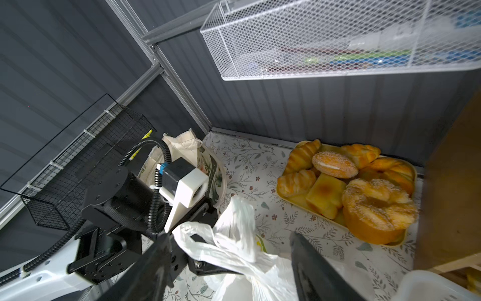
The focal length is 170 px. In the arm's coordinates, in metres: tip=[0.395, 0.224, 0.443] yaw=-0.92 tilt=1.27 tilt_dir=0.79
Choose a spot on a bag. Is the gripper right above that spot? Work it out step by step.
Bag: at (231, 250)
Spot straight below the gripper: (279, 279)
Gap right in the image ≈ -0.043 m
Gap up in the image ≈ 0.025 m
Image right, in the arm's axes = (cos(yaw), sin(yaw)) = (cos(-0.92), sin(-0.92)) = (0.606, -0.796)
Image up, in the arm's axes = (-sin(yaw), cos(yaw)) = (0.796, 0.606)
Move = gap right × image right + gap up × image up = -0.043 × (0.606, -0.796) + 0.025 × (0.796, 0.606) = (-0.006, 0.049) m
Target = tip + move = (0.395, 0.224) + (-0.006, 0.049) = (0.389, 0.273) m
Distance to move = √((-0.006)² + 0.049²) = 0.049 m
Lined up (within 0.02 m)? 0.049 ≥ 0.02, so no
